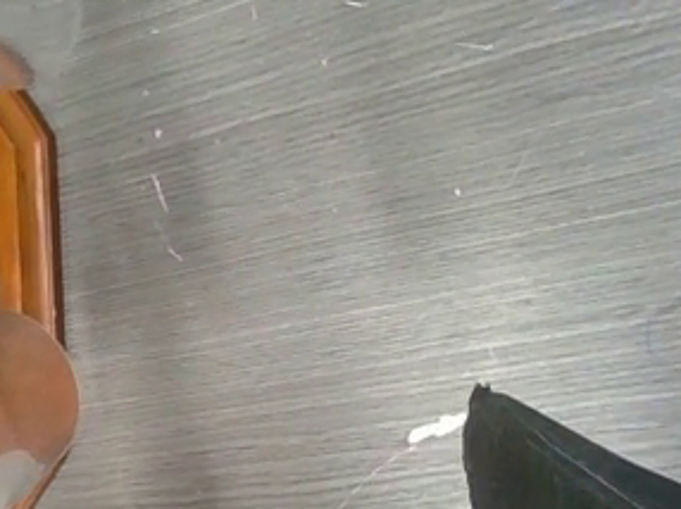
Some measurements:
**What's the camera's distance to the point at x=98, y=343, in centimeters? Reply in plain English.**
Relative to the camera, the point at x=98, y=343 sits at a depth of 40.8 centimetres.

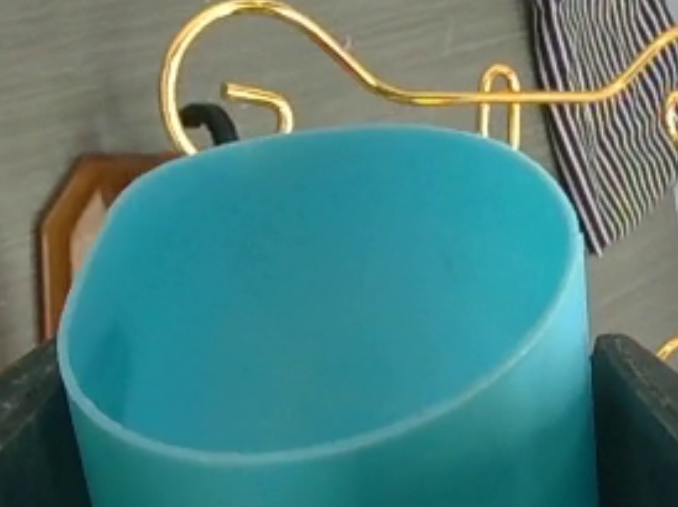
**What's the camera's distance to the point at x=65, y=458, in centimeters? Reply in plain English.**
Relative to the camera, the point at x=65, y=458 sits at a depth of 11.8 centimetres.

